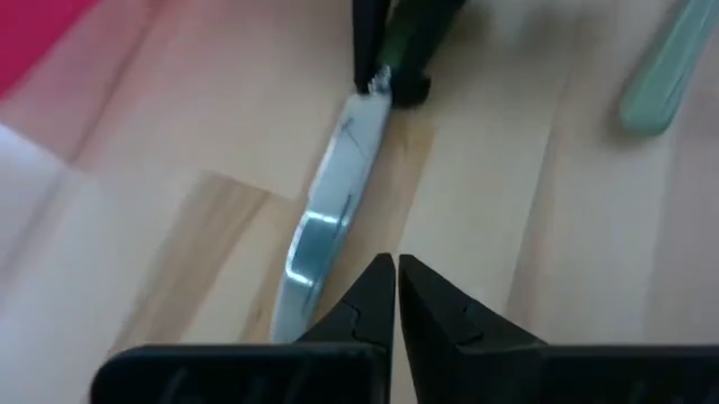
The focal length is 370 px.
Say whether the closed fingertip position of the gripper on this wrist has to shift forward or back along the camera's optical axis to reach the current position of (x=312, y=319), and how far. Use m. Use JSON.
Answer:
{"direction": "forward", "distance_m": 0.019}

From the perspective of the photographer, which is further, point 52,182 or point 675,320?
point 52,182

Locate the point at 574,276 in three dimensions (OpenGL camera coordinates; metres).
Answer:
(0.078, -0.026, -0.134)

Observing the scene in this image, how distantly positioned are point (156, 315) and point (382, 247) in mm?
89

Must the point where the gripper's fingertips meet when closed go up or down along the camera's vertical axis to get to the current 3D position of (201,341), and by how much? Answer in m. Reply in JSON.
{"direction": "down", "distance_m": 0.031}

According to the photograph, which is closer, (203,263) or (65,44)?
(203,263)

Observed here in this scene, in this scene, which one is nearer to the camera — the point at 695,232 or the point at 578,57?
the point at 695,232

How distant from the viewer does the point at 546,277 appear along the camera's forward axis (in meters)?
0.134

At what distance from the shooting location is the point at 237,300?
13.6 centimetres

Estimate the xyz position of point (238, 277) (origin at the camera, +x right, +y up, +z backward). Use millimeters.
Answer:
(-47, -28, -138)

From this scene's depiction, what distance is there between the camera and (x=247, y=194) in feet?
0.483

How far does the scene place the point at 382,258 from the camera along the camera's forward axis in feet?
0.333

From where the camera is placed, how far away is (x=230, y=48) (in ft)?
0.545

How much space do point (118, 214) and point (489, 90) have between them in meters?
0.163

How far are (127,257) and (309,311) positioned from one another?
0.078 metres

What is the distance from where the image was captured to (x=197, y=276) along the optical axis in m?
0.139

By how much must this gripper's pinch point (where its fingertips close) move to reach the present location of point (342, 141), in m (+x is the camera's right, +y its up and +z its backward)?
(-0.018, 0.043, -0.026)

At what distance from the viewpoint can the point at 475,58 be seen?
0.523ft

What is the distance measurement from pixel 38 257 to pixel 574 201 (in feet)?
0.698

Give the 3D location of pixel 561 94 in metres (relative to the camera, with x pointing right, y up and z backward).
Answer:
(0.084, 0.047, -0.153)

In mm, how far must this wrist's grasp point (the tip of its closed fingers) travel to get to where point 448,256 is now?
36

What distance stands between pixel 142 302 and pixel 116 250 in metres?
0.024

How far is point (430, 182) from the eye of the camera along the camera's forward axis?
14.6 cm

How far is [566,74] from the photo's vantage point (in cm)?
15.6

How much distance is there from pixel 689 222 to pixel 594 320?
5.4 centimetres
